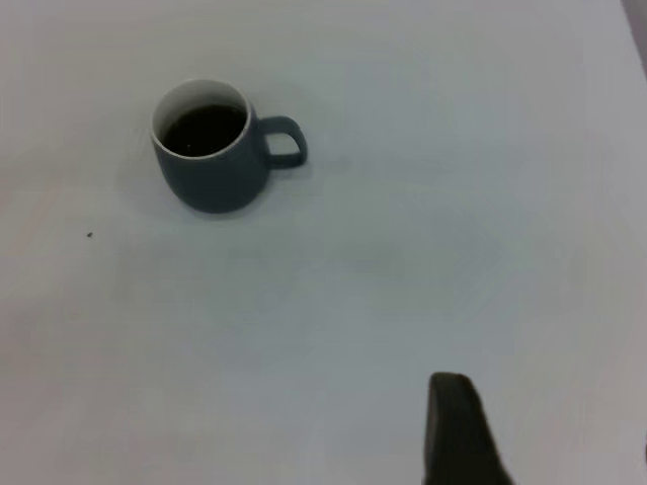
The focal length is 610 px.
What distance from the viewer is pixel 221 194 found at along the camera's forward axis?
51.8 cm

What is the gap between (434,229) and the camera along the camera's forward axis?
0.525m

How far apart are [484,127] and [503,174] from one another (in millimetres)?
51

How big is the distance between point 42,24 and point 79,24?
1.50 inches

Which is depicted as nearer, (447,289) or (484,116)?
(447,289)

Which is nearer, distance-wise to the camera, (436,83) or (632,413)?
(632,413)

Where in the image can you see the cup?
(214, 151)

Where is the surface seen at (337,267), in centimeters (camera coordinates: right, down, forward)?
(1.2, 2.1, 51.2)

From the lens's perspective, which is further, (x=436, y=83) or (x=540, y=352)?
(x=436, y=83)

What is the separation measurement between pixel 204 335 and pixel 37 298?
14.2cm

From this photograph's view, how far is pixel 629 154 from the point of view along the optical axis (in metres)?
0.552

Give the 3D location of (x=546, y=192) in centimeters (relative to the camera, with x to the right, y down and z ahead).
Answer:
(19.2, -4.3, 53.7)

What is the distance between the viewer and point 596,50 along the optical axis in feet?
1.967

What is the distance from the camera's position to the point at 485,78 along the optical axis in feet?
1.932

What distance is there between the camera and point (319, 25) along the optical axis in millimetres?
621

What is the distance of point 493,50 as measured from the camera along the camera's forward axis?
602 mm

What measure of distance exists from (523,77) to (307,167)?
0.224 metres

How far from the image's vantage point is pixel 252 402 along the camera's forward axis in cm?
46.7
